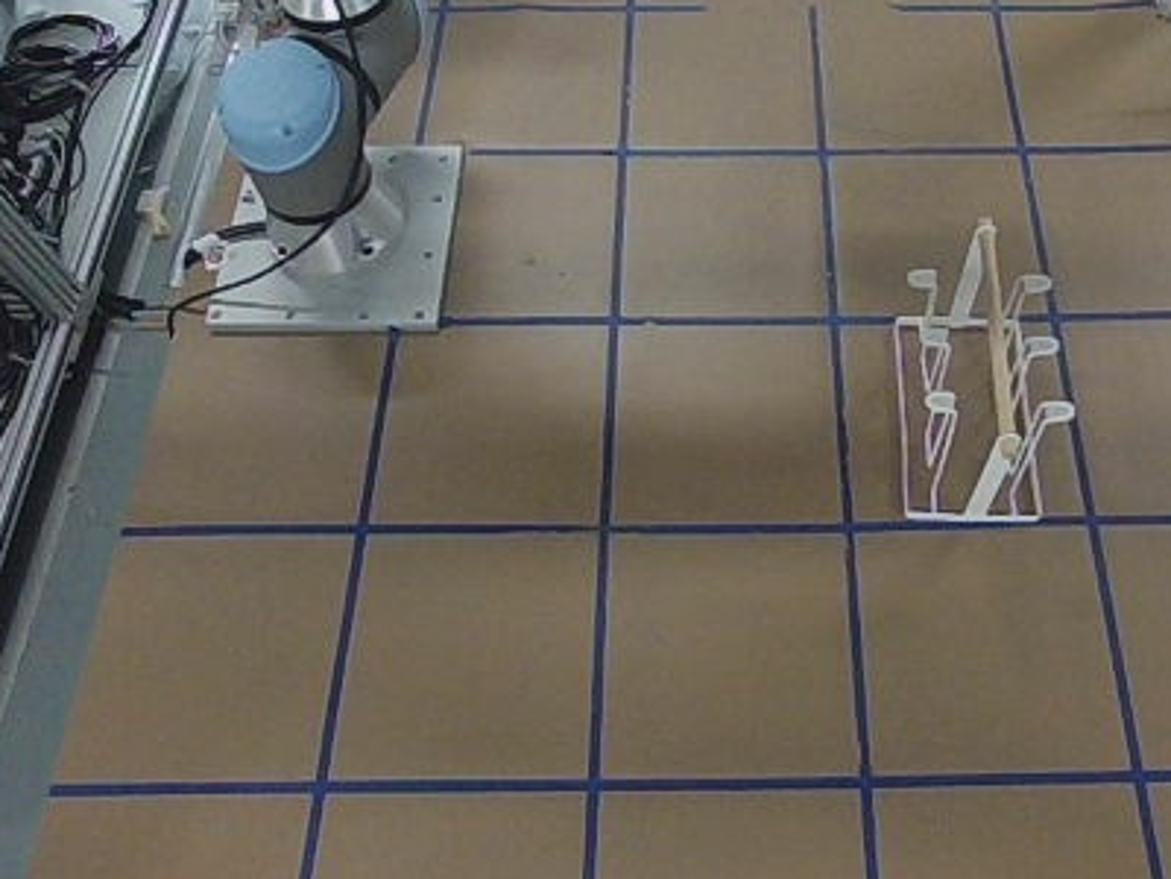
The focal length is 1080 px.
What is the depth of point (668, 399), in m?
1.137
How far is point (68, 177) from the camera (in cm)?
212.0
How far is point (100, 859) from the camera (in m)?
0.918
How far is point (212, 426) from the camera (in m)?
1.119
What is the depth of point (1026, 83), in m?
1.349
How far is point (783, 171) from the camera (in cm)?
128.4
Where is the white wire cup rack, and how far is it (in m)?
(973, 420), 1.115 m
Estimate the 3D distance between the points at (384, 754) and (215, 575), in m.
0.250
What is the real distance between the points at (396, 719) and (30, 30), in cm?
206.9
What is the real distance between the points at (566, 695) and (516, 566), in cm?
13.6
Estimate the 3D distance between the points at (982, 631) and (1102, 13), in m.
0.852
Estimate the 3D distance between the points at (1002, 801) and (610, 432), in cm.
50.6
